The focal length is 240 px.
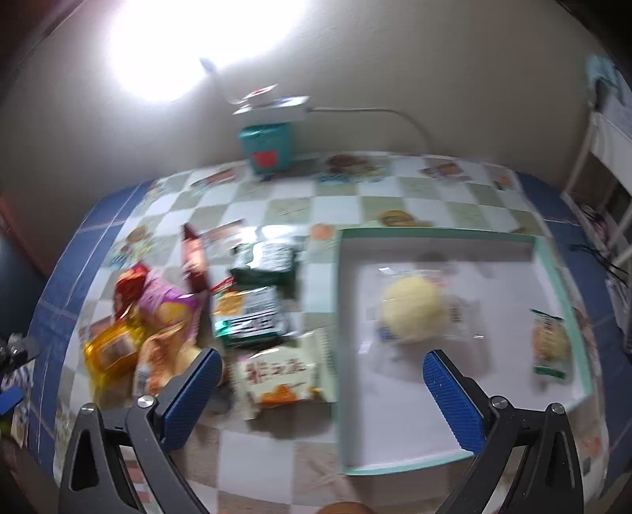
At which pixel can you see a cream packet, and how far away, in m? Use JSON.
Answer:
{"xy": [283, 374], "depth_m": 0.179}

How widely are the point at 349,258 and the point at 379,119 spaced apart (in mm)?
286

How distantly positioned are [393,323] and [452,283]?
0.320 ft

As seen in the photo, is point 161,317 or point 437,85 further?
point 437,85

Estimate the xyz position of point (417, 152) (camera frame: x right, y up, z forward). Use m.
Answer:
(0.187, 0.241, 0.395)

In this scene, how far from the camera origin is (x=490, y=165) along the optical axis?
0.361 metres

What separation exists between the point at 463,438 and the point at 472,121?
19.95 inches

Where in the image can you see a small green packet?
[551, 346]

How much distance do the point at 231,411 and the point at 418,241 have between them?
0.842 ft

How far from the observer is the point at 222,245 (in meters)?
0.291

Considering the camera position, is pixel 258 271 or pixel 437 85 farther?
pixel 437 85

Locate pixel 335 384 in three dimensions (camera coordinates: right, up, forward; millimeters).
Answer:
(12, -80, 173)

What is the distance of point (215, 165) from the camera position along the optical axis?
1.392ft

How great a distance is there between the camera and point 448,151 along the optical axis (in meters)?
0.387

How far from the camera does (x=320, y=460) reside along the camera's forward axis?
0.153 metres

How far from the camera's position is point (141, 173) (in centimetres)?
42.3

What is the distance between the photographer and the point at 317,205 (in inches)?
12.65

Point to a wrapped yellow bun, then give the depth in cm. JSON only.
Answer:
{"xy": [410, 308], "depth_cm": 18.5}

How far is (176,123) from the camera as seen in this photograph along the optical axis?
0.343 metres

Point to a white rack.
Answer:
[614,150]

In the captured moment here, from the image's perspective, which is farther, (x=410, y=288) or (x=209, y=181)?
(x=209, y=181)

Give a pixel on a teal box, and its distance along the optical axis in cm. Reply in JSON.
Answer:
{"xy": [268, 148], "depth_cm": 33.9}

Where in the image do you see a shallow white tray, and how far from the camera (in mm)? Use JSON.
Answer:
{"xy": [442, 442], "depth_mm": 149}
